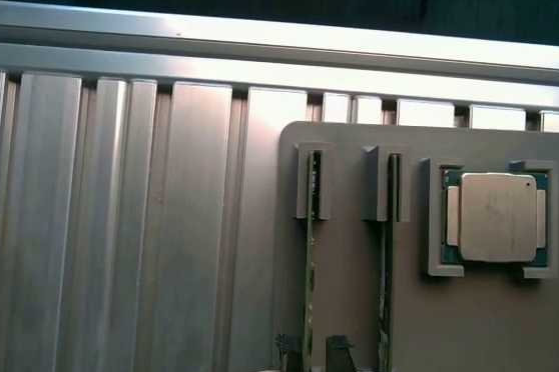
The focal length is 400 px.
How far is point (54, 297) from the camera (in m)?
0.200
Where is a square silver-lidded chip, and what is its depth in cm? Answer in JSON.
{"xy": [498, 215], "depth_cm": 18.9}
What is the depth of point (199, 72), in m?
0.209
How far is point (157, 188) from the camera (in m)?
0.206
